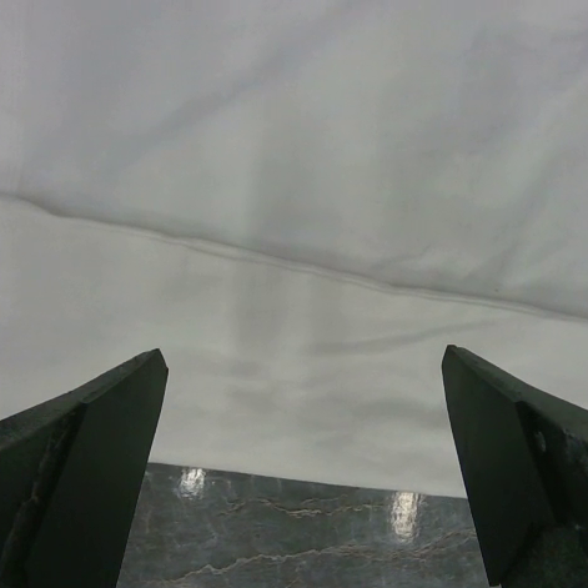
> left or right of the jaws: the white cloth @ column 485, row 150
Right
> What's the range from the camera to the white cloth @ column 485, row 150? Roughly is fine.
Approximately 250 millimeters
